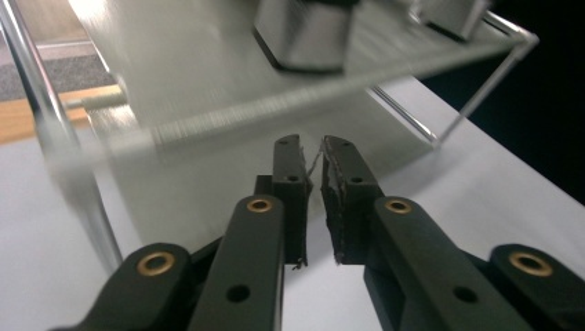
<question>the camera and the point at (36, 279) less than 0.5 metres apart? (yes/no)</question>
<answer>yes</answer>
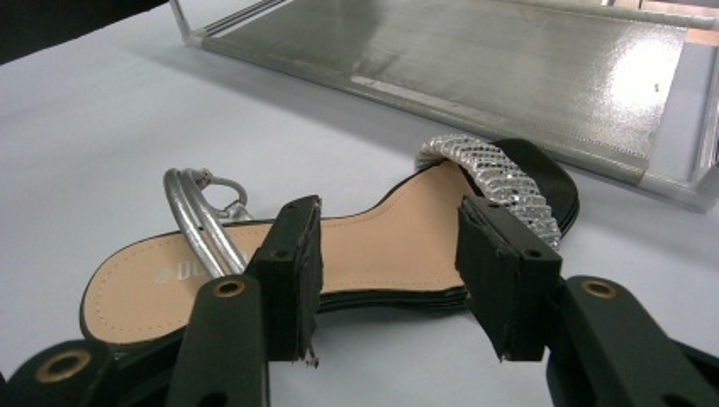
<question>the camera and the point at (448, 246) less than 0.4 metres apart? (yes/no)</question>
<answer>yes</answer>
